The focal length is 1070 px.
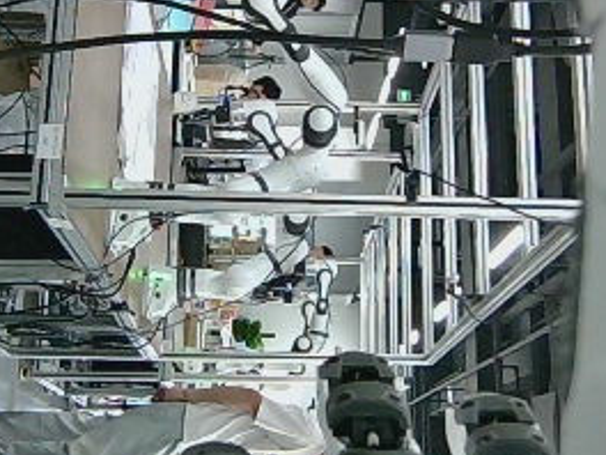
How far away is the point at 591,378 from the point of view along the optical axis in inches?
4.92

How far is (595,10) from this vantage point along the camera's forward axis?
0.177 metres

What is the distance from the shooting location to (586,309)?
0.127 metres

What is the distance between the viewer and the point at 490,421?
320mm

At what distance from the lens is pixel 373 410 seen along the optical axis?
27.5 centimetres

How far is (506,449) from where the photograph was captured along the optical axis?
27.9 cm

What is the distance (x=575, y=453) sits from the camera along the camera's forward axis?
12.7 cm
